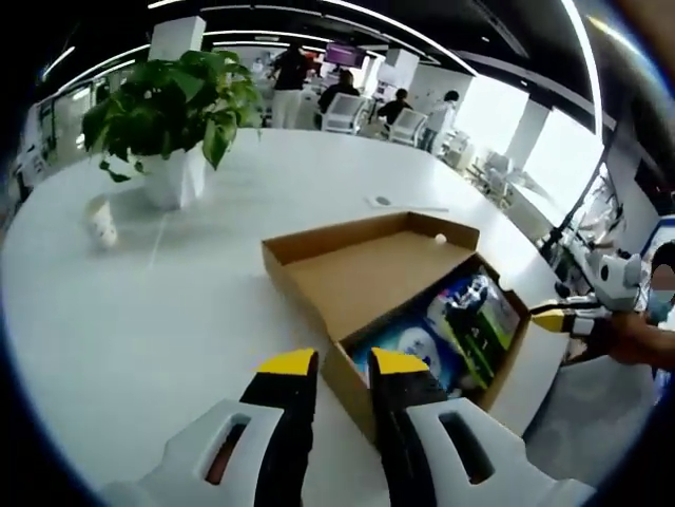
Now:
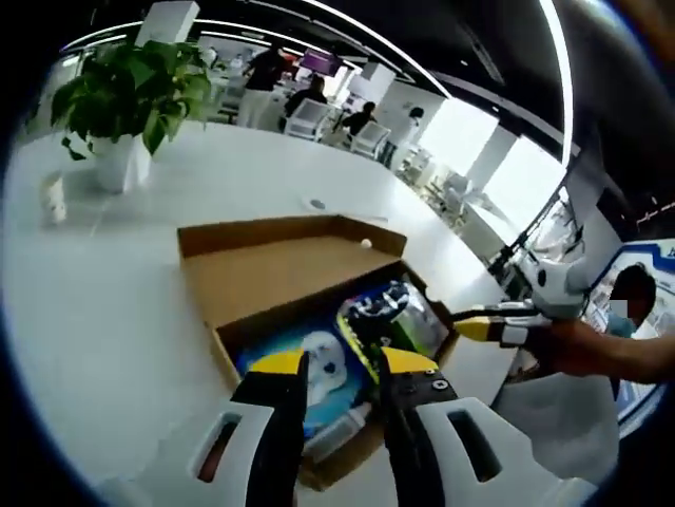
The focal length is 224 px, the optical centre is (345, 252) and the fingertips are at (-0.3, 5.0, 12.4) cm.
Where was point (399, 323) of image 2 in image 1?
[483, 314]
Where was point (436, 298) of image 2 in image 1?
[507, 287]
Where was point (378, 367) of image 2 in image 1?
[471, 356]
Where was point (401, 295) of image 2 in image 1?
[481, 287]
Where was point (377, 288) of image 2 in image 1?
[460, 282]
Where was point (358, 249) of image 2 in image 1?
[434, 245]
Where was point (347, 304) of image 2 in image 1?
[439, 300]
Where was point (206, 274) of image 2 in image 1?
[309, 282]
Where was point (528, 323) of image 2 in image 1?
[594, 315]
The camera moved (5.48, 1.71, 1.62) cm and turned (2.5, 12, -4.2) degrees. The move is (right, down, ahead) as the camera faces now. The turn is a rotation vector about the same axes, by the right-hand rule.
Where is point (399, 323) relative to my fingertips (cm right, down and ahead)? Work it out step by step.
Match in image 1: (483, 314)
Lens distortion: too large to triangulate
Depth by eye: about 25.7 cm
Right of the camera: about 6.6 cm
Down from the camera: about 8.6 cm
Offset = (right, down, depth) - fingertips = (6.6, 8.6, 25.7) - (-0.3, 5.0, 12.4) = (6.9, 3.6, 13.3) cm
If I closed now, would that point be between the fingertips? no
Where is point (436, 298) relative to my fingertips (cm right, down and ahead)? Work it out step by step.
Match in image 1: (507, 287)
Lens distortion: too large to triangulate
Depth by eye: about 32.8 cm
Right of the camera: about 14.4 cm
Down from the camera: about 7.2 cm
Offset = (right, down, depth) - fingertips = (14.4, 7.2, 32.8) - (-0.3, 5.0, 12.4) = (14.7, 2.2, 20.4) cm
If I closed now, would that point be between the fingertips? no
